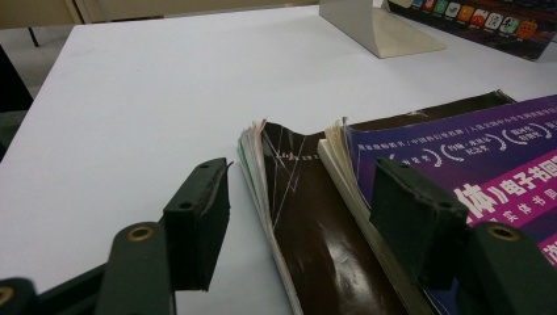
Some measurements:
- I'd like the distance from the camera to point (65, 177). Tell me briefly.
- About 16.0 centimeters from the camera.
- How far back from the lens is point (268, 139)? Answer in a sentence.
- Its depth is about 14.6 centimeters.
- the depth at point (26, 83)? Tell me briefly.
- Around 145.8 centimeters.
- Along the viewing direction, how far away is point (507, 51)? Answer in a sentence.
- Its depth is about 28.0 centimeters.
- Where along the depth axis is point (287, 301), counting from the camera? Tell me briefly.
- Approximately 11.4 centimeters.
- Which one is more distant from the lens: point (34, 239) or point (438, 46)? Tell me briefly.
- Looks like point (438, 46).
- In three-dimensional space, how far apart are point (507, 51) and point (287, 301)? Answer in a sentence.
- I get 32.3 centimeters.
